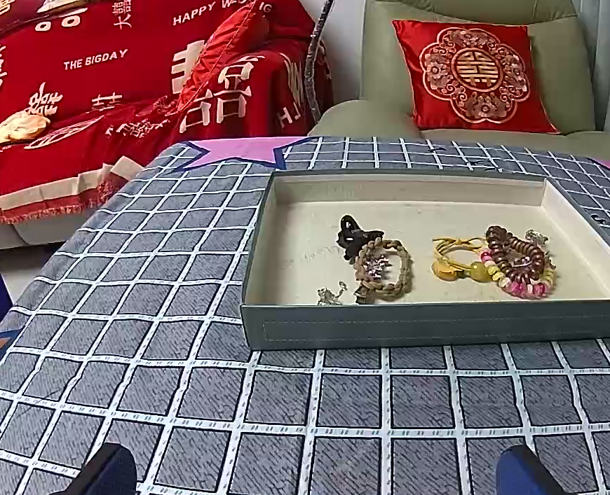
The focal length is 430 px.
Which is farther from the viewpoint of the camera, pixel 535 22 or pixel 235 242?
pixel 535 22

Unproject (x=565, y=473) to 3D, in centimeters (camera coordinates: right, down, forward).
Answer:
(13.4, 11.0, 16.9)

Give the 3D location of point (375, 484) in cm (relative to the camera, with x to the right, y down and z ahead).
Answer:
(3.3, 11.0, 17.9)

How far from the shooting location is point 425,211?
0.405 m

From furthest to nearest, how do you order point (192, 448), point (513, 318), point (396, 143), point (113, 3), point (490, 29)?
point (113, 3), point (490, 29), point (396, 143), point (513, 318), point (192, 448)

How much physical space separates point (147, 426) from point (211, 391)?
0.043m

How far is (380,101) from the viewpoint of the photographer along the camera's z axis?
4.046 feet

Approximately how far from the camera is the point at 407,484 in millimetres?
176

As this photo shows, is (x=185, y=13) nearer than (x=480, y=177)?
No

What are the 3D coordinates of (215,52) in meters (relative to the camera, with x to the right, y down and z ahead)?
(-0.248, -0.557, 1.119)

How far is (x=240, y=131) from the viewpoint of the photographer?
1.015 m

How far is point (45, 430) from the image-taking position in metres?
0.209

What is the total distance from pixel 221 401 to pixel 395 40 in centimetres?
123.7

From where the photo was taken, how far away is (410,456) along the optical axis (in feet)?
0.623

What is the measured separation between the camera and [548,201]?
1.318ft

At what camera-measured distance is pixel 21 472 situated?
182mm

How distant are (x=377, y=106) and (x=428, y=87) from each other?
0.609 feet

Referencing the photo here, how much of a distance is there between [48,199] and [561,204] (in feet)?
4.226

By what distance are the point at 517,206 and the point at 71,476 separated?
453 millimetres

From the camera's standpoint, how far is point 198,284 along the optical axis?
0.325 meters

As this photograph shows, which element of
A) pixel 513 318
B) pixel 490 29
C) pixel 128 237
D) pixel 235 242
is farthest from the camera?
pixel 490 29

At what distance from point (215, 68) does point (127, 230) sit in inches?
30.12

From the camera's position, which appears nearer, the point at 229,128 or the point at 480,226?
the point at 480,226
